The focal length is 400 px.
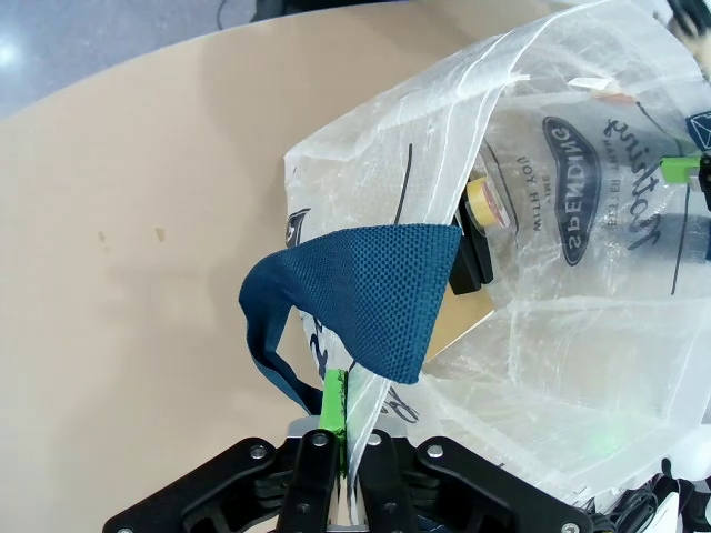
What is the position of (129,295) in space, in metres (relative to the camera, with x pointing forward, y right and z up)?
(0.330, -0.218, -0.007)

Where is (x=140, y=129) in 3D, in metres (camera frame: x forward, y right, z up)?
(0.330, -0.218, 0.156)

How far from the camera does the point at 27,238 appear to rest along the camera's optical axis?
296 millimetres

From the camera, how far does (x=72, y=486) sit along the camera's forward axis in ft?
0.986

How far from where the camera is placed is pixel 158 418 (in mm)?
335

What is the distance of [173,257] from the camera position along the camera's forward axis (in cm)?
34.3

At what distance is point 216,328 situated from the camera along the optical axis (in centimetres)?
35.4

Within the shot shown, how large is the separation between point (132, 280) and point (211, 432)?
6.40 inches

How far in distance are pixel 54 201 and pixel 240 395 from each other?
269mm

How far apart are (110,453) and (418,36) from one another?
22.48 inches

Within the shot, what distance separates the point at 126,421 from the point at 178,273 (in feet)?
0.505

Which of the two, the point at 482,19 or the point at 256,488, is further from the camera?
the point at 482,19

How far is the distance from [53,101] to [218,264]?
26.7 cm

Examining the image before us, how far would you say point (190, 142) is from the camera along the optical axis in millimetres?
345

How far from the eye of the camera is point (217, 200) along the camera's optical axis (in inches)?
13.94

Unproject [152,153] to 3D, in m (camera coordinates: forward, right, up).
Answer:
(0.335, -0.203, 0.129)

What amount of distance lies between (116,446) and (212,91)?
366 mm

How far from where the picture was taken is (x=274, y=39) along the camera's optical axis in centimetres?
36.5

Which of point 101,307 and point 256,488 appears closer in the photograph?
point 256,488

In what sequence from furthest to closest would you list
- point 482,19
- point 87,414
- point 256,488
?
1. point 482,19
2. point 87,414
3. point 256,488

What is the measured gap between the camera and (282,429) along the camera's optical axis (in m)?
0.370

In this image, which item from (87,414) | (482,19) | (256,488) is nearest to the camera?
(256,488)
